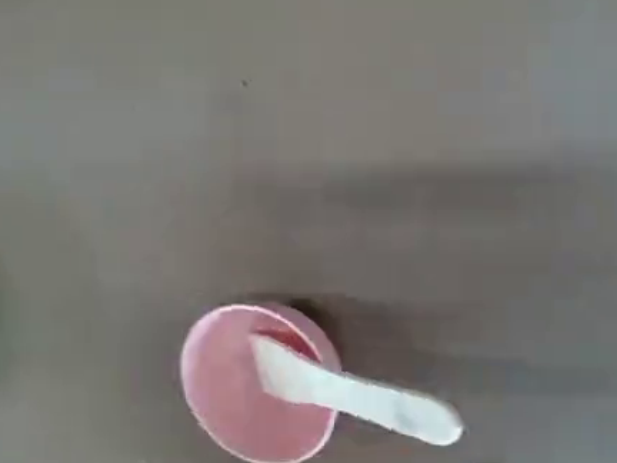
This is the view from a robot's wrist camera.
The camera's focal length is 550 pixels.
<question>Farther one, the wooden spoon near [382, 400] or the spot at [282, 385]?</question>
<answer>I think the spot at [282, 385].</answer>
<question>With the spot at [372, 392] as zero, what's the depth of the pink bowl near [257, 410]?</question>
<answer>I'd say 10.6cm.</answer>
<question>Estimate the distance from the camera to the spot at [2, 302].</question>
<answer>Roughly 55.3cm from the viewpoint.</answer>
<question>So how far away from us is the spot at [56, 82] in this picture?</question>
<answer>The spot at [56, 82] sits about 47.2cm away.</answer>
